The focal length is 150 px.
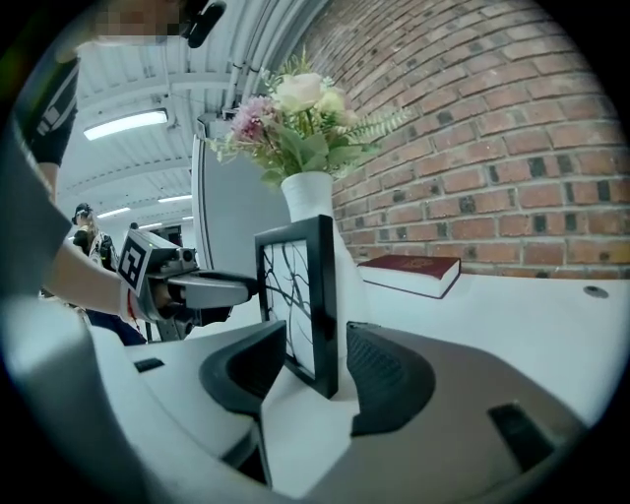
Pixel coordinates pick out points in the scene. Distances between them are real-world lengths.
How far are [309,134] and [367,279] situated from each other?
1.154 ft

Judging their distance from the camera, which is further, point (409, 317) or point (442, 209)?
point (442, 209)

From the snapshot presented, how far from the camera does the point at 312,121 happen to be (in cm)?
10.0

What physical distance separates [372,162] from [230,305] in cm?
56.8

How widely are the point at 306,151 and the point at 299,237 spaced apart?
7.4cm

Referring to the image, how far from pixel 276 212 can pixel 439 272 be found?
30.89 inches

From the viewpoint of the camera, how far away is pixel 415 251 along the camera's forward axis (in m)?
0.39

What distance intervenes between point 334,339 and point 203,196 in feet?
2.72

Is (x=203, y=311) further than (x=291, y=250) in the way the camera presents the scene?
Yes

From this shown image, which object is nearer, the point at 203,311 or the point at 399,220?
the point at 203,311

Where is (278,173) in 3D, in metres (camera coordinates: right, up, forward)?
(-0.038, 0.078, 0.147)

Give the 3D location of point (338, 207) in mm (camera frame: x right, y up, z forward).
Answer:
(111, 181, 660)

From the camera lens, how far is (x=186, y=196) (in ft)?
10.50

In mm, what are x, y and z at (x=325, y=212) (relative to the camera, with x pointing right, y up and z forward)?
(12, 36, 150)

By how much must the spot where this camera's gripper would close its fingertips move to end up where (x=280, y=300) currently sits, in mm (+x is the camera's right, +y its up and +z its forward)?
(-29, -4, 43)

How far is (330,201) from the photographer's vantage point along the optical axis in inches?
6.06

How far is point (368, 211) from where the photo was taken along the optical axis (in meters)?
0.52

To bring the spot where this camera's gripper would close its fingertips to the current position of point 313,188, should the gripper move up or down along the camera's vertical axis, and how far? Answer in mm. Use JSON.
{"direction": "up", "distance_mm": 111}

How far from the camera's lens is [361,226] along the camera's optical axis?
0.56 metres

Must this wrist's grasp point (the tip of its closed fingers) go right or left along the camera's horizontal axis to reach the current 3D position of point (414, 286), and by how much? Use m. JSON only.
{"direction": "right", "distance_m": 0.205}

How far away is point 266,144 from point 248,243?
690 mm

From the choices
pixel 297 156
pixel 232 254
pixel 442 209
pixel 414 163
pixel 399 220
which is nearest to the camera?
pixel 297 156

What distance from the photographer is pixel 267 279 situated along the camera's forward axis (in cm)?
16.3

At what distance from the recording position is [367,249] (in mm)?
554

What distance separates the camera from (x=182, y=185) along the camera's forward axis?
3.10 meters

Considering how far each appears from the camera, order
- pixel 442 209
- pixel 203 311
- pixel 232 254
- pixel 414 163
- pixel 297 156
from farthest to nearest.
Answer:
pixel 232 254
pixel 414 163
pixel 442 209
pixel 203 311
pixel 297 156

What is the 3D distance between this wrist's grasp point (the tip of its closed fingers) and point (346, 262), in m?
0.07
